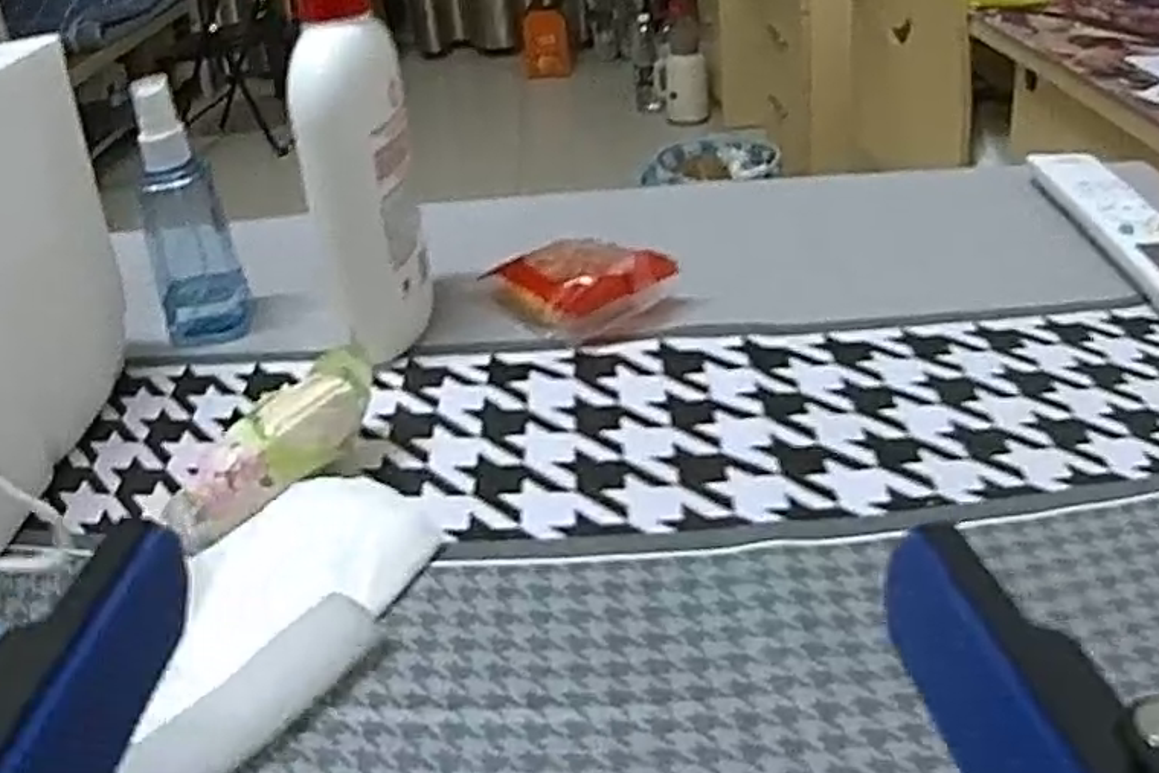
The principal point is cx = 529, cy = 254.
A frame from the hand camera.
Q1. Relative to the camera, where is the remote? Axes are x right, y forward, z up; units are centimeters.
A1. (30.4, 40.1, 1.5)

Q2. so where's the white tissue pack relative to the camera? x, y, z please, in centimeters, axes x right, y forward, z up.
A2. (-7.4, 26.6, -10.2)

